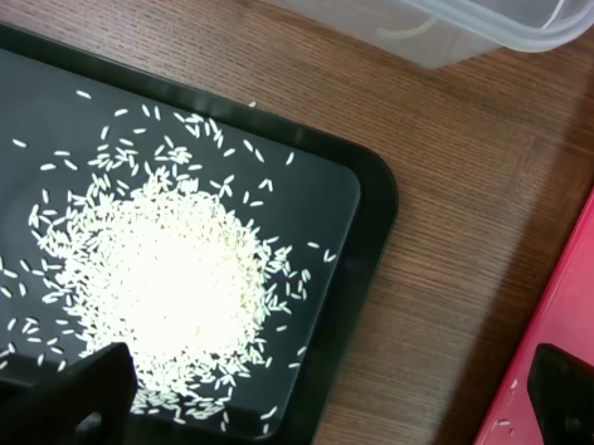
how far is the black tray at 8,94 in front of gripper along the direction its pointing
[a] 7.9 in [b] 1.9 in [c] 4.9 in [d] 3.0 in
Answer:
[c]
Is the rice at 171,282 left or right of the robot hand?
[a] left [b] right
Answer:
[a]
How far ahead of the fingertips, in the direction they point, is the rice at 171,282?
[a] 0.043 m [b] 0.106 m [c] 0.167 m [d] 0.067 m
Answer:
[b]
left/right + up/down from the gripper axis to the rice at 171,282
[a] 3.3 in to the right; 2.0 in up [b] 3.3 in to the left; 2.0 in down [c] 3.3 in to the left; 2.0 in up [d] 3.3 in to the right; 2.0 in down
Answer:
[b]
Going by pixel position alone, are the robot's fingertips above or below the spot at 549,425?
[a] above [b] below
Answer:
[a]
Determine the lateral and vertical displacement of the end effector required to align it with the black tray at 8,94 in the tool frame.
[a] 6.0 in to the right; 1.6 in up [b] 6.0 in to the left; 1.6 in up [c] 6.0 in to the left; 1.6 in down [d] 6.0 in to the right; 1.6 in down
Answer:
[b]
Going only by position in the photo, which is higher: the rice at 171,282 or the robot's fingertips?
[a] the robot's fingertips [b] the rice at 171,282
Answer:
[b]
